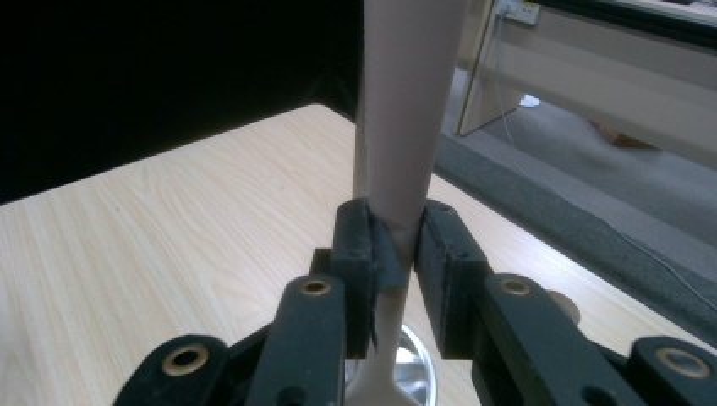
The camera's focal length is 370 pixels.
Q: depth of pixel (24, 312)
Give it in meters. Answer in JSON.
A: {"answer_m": 0.363}
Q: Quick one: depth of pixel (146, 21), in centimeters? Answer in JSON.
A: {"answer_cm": 83.2}
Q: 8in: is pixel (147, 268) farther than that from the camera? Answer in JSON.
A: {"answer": true}
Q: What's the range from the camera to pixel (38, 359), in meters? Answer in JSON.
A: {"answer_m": 0.331}
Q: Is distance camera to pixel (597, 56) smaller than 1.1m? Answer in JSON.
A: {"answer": false}
